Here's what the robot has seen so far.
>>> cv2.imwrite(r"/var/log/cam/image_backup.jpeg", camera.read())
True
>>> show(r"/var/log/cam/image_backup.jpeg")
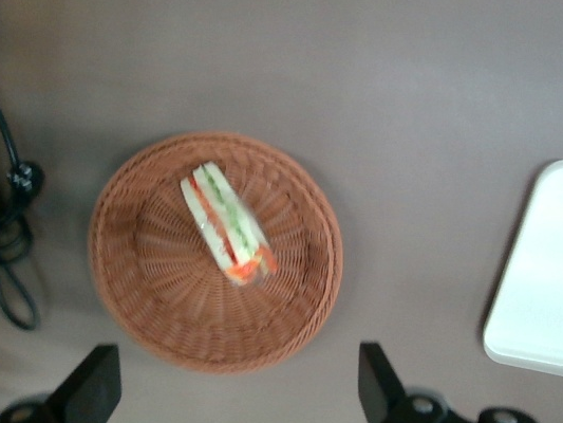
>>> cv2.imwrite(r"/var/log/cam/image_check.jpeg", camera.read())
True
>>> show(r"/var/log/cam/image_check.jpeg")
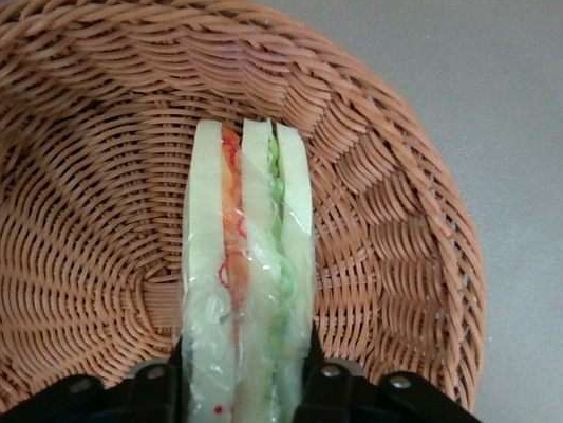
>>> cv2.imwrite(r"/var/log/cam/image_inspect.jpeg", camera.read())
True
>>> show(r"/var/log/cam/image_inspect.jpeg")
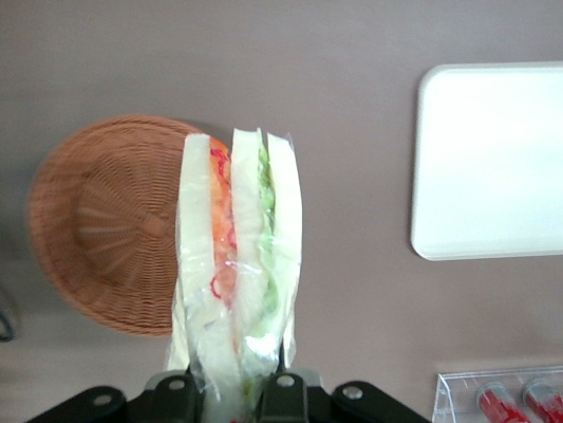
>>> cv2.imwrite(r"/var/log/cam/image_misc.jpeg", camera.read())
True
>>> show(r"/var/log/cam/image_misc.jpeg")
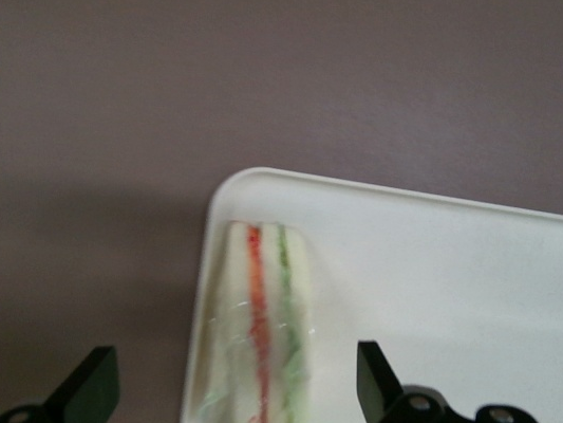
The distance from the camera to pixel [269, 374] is 24.3 cm.
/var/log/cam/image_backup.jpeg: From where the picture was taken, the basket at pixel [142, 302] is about 51.7 cm away.
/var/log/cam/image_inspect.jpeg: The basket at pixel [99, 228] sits 55.6 cm from the camera.
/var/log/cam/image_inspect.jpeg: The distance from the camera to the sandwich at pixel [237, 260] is 15.2 cm.
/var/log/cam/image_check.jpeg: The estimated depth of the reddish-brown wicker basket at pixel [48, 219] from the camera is 21.6 cm.
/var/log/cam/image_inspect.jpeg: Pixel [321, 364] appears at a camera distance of 64.6 cm.
